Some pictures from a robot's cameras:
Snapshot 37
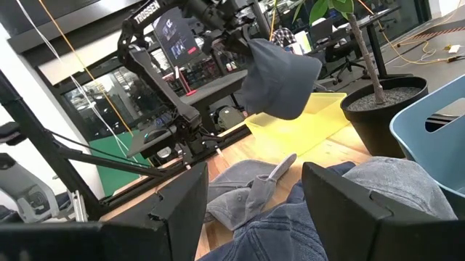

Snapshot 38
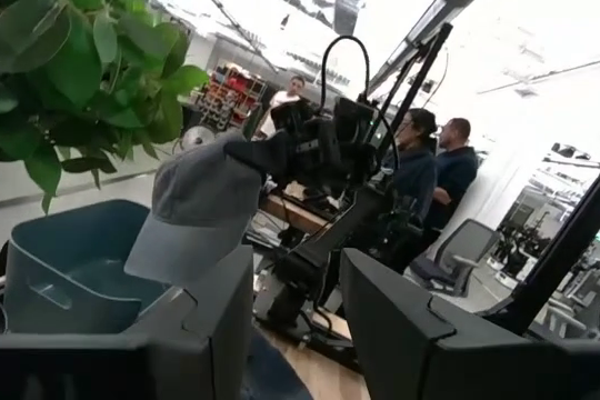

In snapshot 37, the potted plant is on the right.
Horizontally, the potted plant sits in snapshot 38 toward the left.
